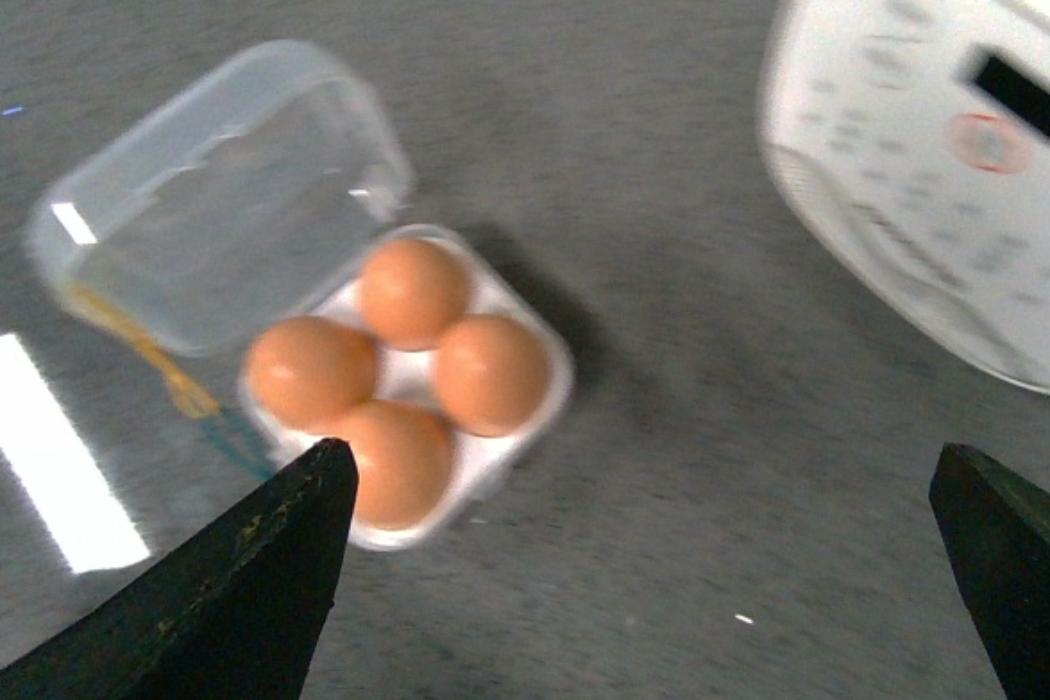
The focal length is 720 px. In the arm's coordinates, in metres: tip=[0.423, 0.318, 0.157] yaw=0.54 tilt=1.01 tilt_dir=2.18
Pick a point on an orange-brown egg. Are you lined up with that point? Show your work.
Orange-brown egg: pixel (491, 369)
Going straight down, the gripper lands at: (642, 589)
Gap right in the image ≈ -0.047 m
Gap up in the image ≈ 0.062 m
Image right, in the arm's axes = (cos(yaw), sin(yaw)) = (cos(0.54), sin(0.54)) = (0.858, 0.514)
Image up, in the arm's axes = (-sin(yaw), cos(yaw)) = (-0.514, 0.858)
Move = gap right * image right + gap up * image up = -0.047 * (0.858, 0.514) + 0.062 * (-0.514, 0.858) = (-0.072, 0.029) m
Goal = tip + move = (0.423, 0.318) + (-0.072, 0.029) = (0.351, 0.347) m
Length of the move = sqrt((-0.072)^2 + 0.029^2) = 0.078 m
Lined up (within 0.02 m)? 0.078 >= 0.02, so no
